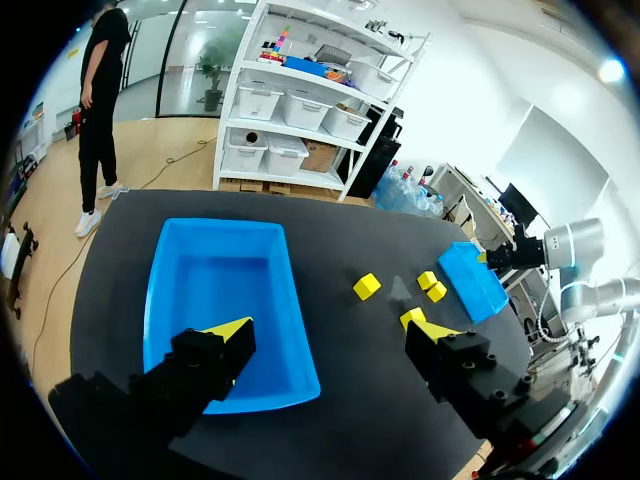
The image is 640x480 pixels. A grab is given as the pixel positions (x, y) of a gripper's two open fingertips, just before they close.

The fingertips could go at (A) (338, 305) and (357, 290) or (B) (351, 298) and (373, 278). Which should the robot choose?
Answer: B

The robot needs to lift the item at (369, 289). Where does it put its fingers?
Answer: [[357, 279], [373, 298]]

